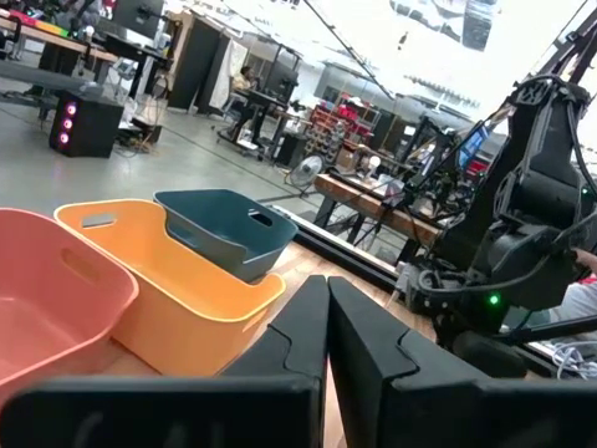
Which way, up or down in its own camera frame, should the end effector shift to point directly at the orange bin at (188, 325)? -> Down.
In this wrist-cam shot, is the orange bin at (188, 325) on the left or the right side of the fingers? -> Left.
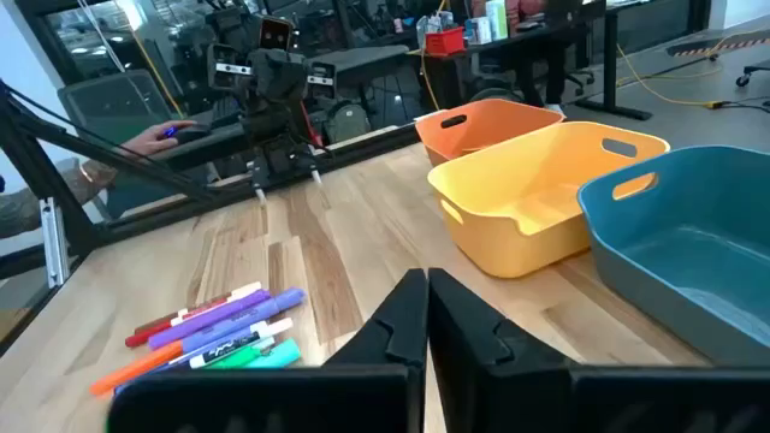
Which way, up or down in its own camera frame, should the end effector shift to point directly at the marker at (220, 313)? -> Down.
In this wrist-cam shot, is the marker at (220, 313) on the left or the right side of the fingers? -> Left.
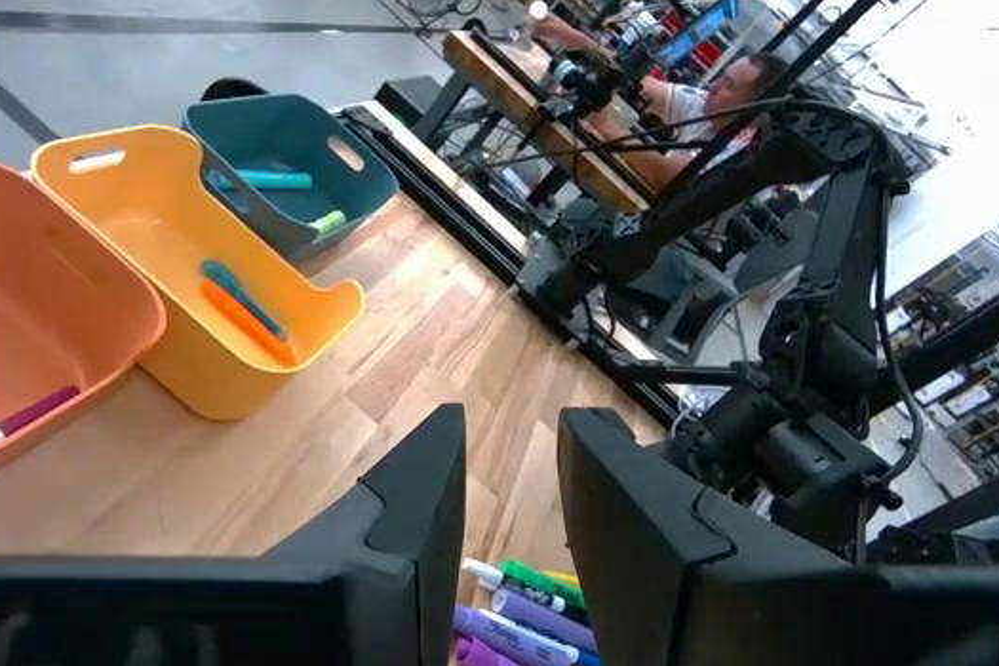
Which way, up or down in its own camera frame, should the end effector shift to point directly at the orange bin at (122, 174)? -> Up.
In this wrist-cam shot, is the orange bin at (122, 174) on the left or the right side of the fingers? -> Left.
